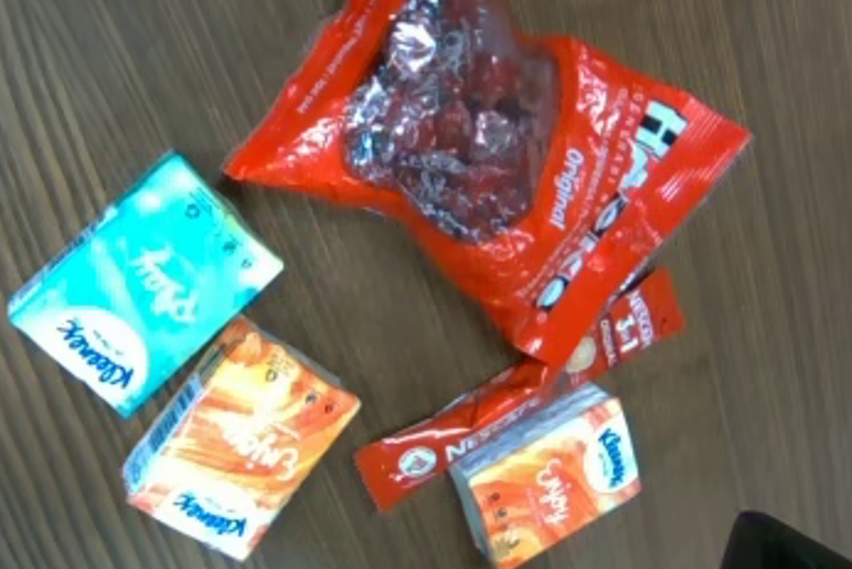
Edge to edge, the packet at 237,439 spans 74 millimetres.
The red candy bag at 461,126 lies at a distance from the packet at 237,439 of about 130 millimetres.
